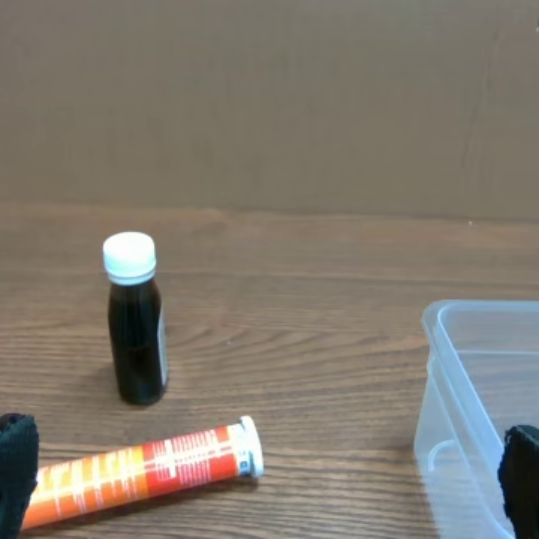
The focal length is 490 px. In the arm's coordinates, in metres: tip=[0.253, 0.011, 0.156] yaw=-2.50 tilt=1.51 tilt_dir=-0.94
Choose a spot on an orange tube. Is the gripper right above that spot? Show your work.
Orange tube: pixel (92, 484)
Spot straight below the gripper: below the image
Gap right in the image ≈ -0.082 m
Gap up in the image ≈ 0.094 m
Image right, in the arm's axes = (cos(yaw), sin(yaw)) = (cos(-2.50), sin(-2.50)) = (-0.801, -0.598)
Image up, in the arm's axes = (-sin(yaw), cos(yaw)) = (0.598, -0.801)
Move = gap right × image right + gap up × image up = -0.082 × (-0.801, -0.598) + 0.094 × (0.598, -0.801) = (0.122, -0.026) m
Goal = tip + move = (0.253, 0.011) + (0.122, -0.026) = (0.375, -0.015) m
Length of the move = √(0.122² + (-0.026)²) = 0.125 m
Lined up (within 0.02 m)? 0.125 ≥ 0.02, so no
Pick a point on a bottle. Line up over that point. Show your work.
Bottle: pixel (135, 309)
Spot straight below the gripper: below the image
Gap right in the image ≈ -0.075 m
Gap up in the image ≈ 0.174 m
Image right, in the arm's axes = (cos(yaw), sin(yaw)) = (cos(-2.50), sin(-2.50)) = (-0.801, -0.598)
Image up, in the arm's axes = (-sin(yaw), cos(yaw)) = (0.598, -0.801)
Move = gap right × image right + gap up × image up = -0.075 × (-0.801, -0.598) + 0.174 × (0.598, -0.801) = (0.164, -0.095) m
Goal = tip + move = (0.253, 0.011) + (0.164, -0.095) = (0.417, -0.084) m
Length of the move = √(0.164² + (-0.095)²) = 0.190 m
Lined up already (within 0.02 m)? 0.190 ≥ 0.02, so no
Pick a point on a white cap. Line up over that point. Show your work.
White cap: pixel (128, 246)
Spot straight below the gripper: below the image
Gap right in the image ≈ -0.080 m
Gap up in the image ≈ 0.189 m
Image right, in the arm's axes = (cos(yaw), sin(yaw)) = (cos(-2.50), sin(-2.50)) = (-0.801, -0.598)
Image up, in the arm's axes = (-sin(yaw), cos(yaw)) = (0.598, -0.801)
Move = gap right × image right + gap up × image up = -0.080 × (-0.801, -0.598) + 0.189 × (0.598, -0.801) = (0.177, -0.104) m
Goal = tip + move = (0.253, 0.011) + (0.177, -0.104) = (0.430, -0.093) m
Length of the move = √(0.177² + (-0.104)²) = 0.205 m
Lined up already (within 0.02 m)? 0.205 ≥ 0.02, so no
